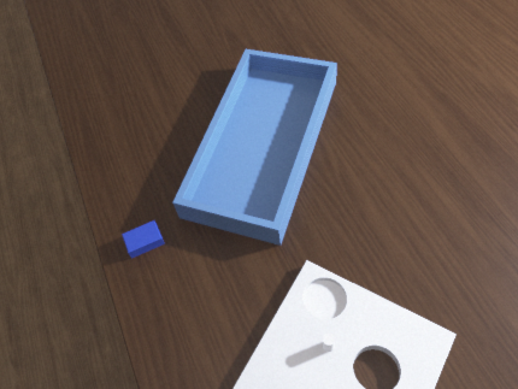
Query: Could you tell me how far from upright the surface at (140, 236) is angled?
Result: Roughly 90 degrees.
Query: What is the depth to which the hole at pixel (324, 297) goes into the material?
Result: Roughly 7 mm.
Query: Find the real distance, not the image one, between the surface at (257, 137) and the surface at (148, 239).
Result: Roughly 183 mm.
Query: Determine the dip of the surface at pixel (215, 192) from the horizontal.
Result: Roughly 0 degrees.
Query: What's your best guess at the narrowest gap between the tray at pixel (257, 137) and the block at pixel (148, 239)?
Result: Roughly 27 mm.
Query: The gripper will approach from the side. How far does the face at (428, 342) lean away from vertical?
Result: Roughly 90 degrees.
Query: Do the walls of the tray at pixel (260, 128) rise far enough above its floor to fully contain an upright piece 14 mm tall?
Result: Yes.
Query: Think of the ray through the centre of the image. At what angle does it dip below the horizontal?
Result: Roughly 58 degrees.
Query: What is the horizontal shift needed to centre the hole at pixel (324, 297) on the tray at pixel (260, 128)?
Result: Roughly 210 mm.
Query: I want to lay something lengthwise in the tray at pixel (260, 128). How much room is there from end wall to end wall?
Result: Roughly 230 mm.
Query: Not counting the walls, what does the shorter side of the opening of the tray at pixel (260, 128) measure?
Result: Roughly 106 mm.
